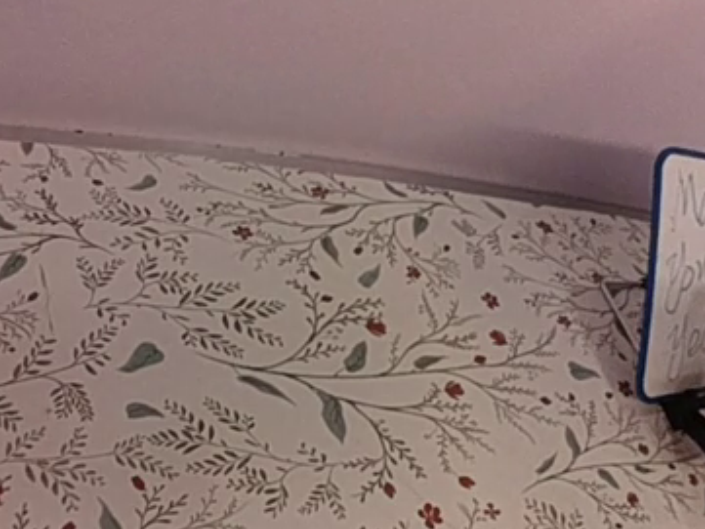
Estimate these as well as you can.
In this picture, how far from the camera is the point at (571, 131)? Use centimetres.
66.1 cm
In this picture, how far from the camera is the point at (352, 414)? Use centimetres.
43.5 cm
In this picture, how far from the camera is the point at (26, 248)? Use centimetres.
43.7 cm
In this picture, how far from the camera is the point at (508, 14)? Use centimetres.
54.6 cm
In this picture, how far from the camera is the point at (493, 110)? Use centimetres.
62.4 cm
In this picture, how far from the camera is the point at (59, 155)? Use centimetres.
50.8 cm
